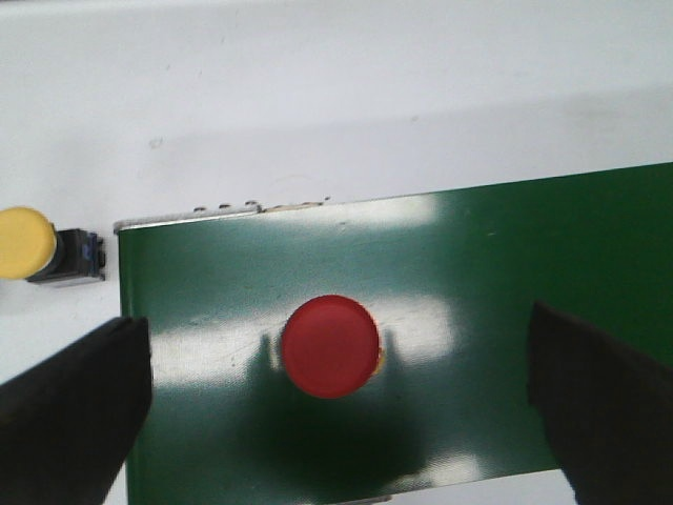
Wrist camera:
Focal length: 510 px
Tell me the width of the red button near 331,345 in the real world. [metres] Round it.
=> About 0.04m
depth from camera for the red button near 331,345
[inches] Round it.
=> About 7in
